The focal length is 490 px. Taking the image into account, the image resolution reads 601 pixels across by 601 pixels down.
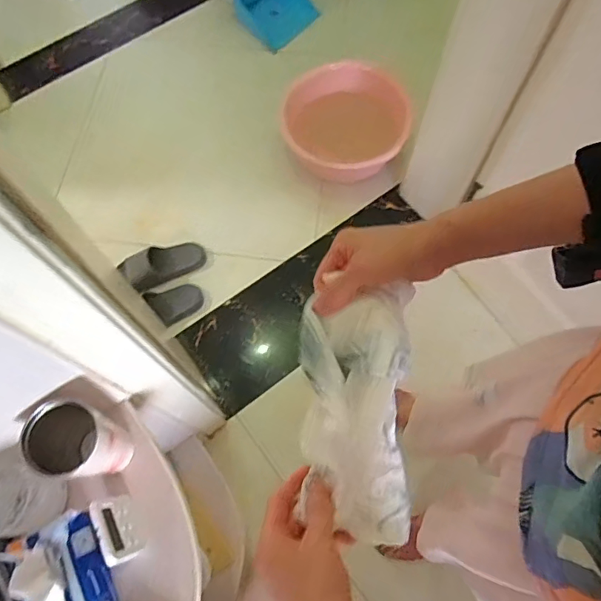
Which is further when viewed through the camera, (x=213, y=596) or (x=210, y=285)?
(x=210, y=285)

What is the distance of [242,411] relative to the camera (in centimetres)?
126.6

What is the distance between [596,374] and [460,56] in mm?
913

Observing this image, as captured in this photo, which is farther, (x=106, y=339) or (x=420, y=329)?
(x=420, y=329)

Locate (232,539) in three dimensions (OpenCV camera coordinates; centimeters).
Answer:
(-14.5, 51.2, 105.4)

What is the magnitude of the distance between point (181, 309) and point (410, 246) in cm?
104.5

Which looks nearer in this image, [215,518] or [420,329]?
[215,518]

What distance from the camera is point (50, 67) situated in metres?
1.668

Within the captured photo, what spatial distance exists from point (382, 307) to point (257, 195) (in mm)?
1208

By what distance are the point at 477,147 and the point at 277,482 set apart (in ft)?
3.088

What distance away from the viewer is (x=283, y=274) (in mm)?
1398

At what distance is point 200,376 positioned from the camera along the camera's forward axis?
1.281 m

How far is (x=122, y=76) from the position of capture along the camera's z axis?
161.0cm

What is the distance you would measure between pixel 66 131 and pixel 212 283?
2.094 feet

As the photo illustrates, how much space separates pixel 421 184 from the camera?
1393mm

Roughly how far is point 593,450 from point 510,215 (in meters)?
0.170

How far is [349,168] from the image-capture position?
1.446 metres

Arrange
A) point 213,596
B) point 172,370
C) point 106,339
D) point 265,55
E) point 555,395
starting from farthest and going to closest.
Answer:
point 265,55 > point 213,596 > point 172,370 > point 106,339 > point 555,395

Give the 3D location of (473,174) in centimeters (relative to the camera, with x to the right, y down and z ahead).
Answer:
(43.2, -31.5, 122.8)

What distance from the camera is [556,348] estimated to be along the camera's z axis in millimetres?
464

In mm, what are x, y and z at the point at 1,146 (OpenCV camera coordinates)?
(-796, -411, 1311)

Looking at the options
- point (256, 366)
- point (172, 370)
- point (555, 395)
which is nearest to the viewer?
point (555, 395)

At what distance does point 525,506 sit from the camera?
13.85 inches
